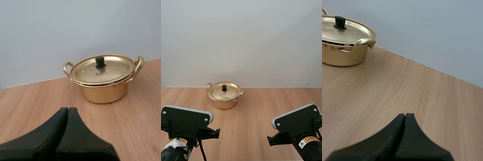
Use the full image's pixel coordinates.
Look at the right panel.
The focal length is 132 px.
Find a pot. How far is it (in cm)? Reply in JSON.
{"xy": [338, 50], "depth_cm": 28.6}
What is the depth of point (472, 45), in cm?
41.7
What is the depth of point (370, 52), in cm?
43.3
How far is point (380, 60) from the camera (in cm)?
41.2
